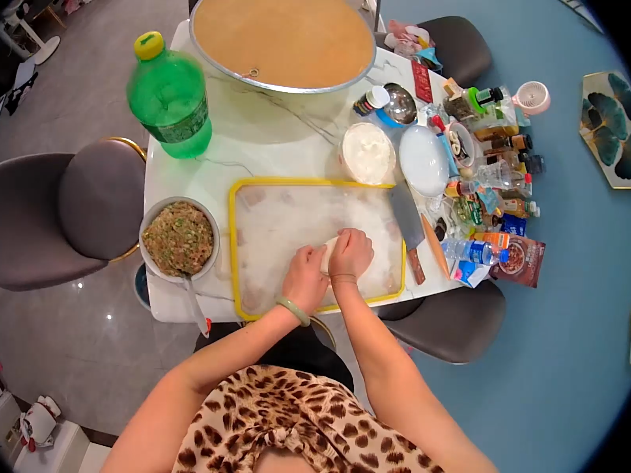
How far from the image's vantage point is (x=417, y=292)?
675 mm

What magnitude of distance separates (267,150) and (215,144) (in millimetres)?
110

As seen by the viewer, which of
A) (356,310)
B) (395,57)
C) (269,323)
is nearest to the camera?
(269,323)

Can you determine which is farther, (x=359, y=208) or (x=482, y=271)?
(x=482, y=271)

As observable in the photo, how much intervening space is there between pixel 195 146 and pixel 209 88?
17.5 cm

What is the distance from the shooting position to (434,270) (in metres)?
0.673

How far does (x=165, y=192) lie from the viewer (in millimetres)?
423

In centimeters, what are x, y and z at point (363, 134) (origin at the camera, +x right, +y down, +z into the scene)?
(10.7, -22.1, 48.8)

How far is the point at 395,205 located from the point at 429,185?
147mm

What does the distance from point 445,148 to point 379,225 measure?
342 millimetres

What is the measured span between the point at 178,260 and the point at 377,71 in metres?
0.714

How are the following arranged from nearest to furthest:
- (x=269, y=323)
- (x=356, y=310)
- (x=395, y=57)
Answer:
(x=269, y=323) < (x=356, y=310) < (x=395, y=57)

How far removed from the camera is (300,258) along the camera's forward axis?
459 millimetres

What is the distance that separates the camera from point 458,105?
0.659m

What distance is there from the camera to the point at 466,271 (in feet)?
2.229

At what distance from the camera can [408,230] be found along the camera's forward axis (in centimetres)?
61.8

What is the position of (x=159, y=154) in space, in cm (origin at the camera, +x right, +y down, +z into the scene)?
(-32.6, -17.3, 41.1)

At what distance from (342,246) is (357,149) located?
0.206 metres

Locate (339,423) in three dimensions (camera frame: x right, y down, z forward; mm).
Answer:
(31, 202, 204)

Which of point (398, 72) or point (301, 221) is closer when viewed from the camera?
point (301, 221)

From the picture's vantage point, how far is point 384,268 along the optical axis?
598mm

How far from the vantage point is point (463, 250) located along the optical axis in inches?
23.92

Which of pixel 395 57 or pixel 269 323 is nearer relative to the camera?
pixel 269 323
